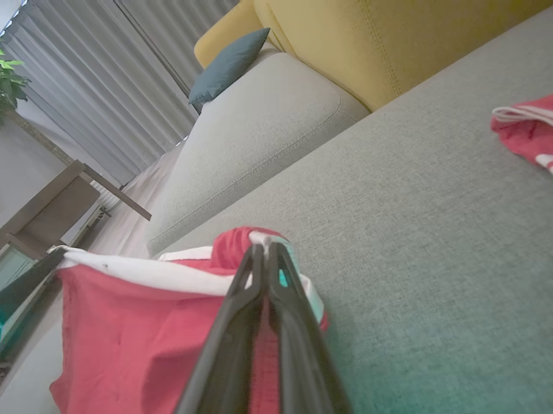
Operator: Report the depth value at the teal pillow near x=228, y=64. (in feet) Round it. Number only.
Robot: 5
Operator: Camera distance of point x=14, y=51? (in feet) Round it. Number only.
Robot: 10
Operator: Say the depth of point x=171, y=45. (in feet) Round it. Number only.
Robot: 11
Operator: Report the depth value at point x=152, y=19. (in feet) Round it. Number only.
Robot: 10
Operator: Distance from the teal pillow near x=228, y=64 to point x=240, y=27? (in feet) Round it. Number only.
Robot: 4
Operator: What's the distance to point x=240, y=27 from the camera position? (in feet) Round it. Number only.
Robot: 8
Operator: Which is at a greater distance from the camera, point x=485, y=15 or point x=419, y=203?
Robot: point x=485, y=15
